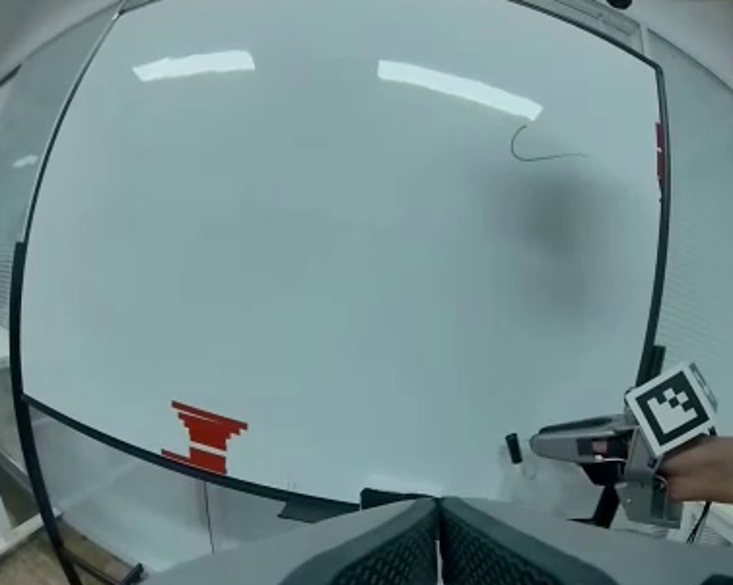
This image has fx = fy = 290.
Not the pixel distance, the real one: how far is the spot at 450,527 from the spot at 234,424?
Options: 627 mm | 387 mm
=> 387 mm
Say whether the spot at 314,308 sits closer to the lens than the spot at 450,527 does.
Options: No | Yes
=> No
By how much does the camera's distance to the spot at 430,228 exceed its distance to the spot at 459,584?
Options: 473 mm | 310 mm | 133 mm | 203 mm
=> 310 mm
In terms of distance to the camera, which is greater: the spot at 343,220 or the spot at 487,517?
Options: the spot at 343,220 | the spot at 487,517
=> the spot at 343,220
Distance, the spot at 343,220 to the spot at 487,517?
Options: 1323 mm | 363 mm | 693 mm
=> 363 mm
